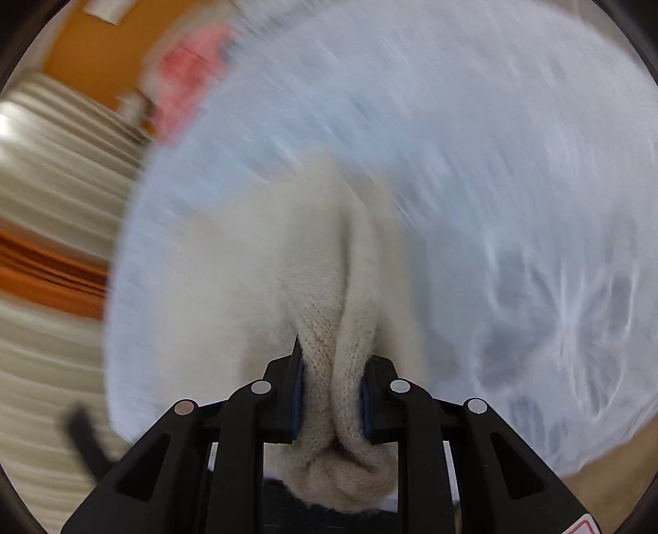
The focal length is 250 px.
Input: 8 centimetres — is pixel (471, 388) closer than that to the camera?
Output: No.
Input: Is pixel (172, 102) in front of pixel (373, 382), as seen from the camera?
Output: No.
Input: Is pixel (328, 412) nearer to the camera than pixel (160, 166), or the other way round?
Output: pixel (328, 412)
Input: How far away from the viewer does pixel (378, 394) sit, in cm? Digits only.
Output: 7.6
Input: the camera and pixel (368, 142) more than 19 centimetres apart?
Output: Yes.
